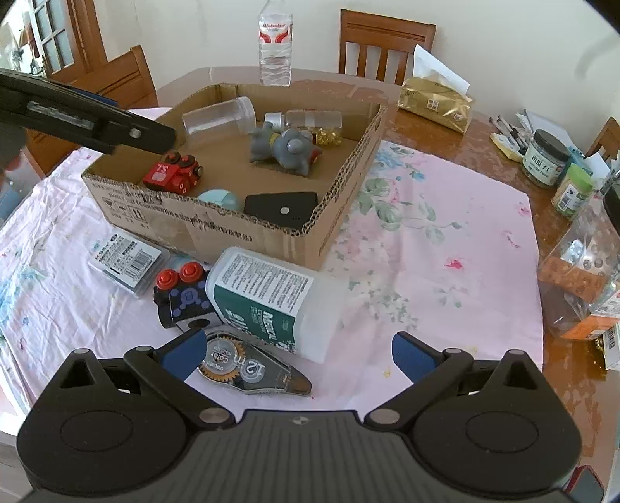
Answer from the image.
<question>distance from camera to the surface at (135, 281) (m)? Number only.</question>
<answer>0.227</answer>
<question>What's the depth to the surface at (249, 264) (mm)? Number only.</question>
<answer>174</answer>
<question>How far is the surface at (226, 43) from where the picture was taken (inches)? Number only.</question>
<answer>43.2</answer>
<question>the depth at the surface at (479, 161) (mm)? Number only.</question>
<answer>358</answer>
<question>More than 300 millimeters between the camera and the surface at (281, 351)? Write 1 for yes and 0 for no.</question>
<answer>0</answer>
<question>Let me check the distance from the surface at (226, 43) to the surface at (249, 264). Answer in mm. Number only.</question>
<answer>1494</answer>
